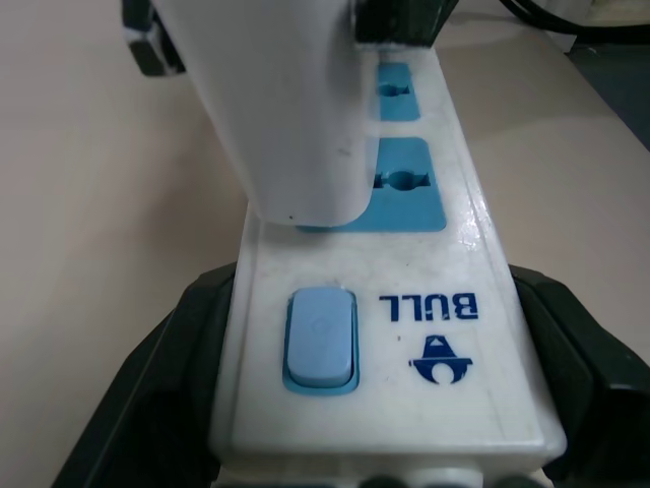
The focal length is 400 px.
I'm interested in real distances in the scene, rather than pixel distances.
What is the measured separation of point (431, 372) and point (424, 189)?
0.042 meters

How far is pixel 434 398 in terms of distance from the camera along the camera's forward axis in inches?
2.56

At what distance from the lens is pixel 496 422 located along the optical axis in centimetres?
6.3

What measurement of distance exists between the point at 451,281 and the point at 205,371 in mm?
47

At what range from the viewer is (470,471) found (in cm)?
6.4

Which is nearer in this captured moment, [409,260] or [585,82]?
[409,260]

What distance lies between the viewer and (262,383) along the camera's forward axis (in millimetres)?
66

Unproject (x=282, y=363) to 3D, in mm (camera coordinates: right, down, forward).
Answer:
(-7, 20, 68)

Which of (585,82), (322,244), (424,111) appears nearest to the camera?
(322,244)

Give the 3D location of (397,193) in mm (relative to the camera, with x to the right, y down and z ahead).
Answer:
(16, -12, 91)

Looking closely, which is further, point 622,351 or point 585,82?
point 585,82

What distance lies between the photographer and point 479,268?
79mm

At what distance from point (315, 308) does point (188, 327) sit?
0.022m

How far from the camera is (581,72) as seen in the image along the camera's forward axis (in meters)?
0.205

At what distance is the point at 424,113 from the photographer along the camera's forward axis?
11.0 centimetres

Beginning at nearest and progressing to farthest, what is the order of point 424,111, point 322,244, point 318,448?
1. point 318,448
2. point 322,244
3. point 424,111

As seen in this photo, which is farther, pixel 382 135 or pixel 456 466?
pixel 382 135

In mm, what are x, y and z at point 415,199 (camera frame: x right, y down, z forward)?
(20, -10, 90)

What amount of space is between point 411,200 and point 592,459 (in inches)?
2.20

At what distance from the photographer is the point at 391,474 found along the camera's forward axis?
64 mm

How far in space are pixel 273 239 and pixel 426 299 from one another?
0.108 ft

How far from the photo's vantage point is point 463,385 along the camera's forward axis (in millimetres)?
66
